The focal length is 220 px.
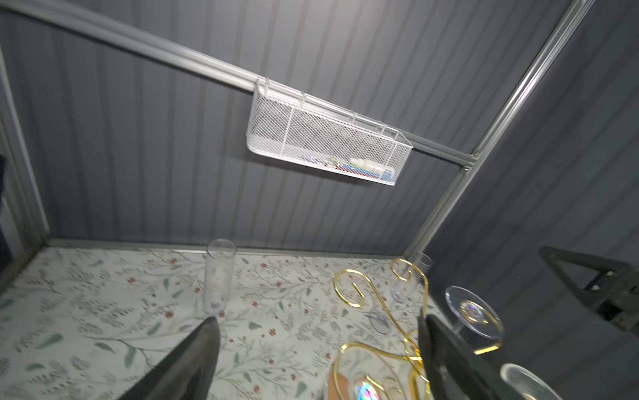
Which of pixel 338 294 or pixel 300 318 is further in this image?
pixel 338 294

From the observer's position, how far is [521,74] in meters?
0.690

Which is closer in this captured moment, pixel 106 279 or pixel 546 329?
pixel 106 279

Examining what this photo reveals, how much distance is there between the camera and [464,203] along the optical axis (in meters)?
0.840

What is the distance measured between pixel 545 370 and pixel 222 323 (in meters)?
0.835

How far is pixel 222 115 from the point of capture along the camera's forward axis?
20.45 inches

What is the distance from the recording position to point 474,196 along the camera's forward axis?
2.649 ft

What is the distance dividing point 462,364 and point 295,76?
0.560 metres

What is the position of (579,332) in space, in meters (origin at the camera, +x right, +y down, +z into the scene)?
(0.631, 0.300, 0.542)

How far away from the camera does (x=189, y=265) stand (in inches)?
23.69

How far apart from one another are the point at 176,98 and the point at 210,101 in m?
0.066

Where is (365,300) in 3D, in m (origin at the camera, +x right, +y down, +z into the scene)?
(0.148, 0.298, 0.718)

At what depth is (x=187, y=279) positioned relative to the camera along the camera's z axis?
0.569m

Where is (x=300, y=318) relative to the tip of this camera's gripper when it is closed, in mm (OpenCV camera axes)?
(-51, 239, 497)

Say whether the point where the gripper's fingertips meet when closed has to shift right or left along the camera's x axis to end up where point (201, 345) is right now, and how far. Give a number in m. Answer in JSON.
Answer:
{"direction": "left", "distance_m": 0.042}

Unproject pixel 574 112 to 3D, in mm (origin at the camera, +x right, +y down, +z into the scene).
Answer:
(683, -221, 599)

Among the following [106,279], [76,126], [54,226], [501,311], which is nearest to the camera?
[76,126]

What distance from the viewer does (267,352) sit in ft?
1.631

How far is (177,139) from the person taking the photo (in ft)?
1.708

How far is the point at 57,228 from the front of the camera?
1.803ft

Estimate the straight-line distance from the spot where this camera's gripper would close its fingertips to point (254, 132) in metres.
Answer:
0.410

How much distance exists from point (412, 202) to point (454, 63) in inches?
17.01

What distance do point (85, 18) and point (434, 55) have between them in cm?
72.2

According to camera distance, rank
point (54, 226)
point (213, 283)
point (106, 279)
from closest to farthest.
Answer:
point (213, 283)
point (106, 279)
point (54, 226)

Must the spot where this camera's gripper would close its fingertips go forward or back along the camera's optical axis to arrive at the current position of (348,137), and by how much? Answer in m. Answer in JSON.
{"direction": "forward", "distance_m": 0.437}

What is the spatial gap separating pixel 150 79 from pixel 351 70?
43.4cm

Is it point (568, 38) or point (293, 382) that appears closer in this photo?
point (293, 382)
